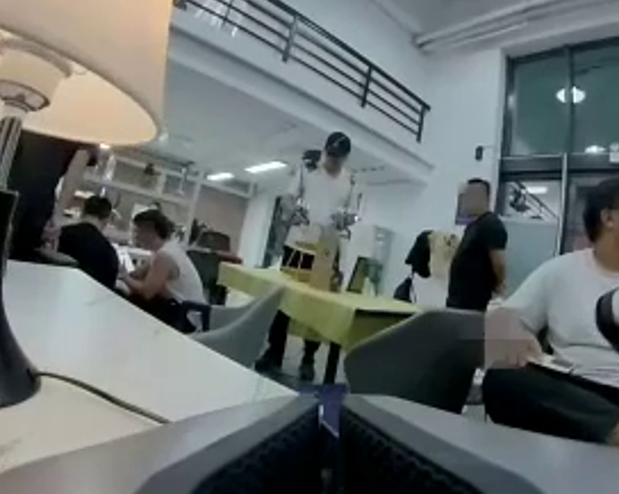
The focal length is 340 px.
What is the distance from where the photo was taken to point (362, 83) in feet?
14.405

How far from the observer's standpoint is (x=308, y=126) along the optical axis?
386.3 cm

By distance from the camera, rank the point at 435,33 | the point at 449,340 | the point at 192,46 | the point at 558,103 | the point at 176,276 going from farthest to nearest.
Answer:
the point at 435,33
the point at 558,103
the point at 192,46
the point at 176,276
the point at 449,340

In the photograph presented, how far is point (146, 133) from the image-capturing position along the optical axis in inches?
10.67

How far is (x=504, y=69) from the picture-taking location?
14.160 feet

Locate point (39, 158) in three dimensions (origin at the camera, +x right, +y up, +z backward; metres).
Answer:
(-1.003, 0.317, -1.088)

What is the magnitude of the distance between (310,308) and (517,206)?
4065mm

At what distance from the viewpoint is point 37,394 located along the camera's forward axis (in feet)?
0.650

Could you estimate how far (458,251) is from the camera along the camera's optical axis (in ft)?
7.712

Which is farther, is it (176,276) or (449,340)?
(176,276)

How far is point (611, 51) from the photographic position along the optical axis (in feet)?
10.711

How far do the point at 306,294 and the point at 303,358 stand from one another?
4.560 feet

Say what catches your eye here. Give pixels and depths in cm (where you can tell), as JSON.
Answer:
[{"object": "grey chair", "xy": [408, 358], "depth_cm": 80.6}, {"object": "thin dark cord", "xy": [101, 397]}]

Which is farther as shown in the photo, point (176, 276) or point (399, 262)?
point (399, 262)

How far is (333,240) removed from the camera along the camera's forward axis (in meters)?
1.594

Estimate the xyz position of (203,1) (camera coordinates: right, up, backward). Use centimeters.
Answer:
(-121.0, 270.6, -325.5)

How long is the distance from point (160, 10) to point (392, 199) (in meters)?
5.602

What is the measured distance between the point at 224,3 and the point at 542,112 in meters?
4.328
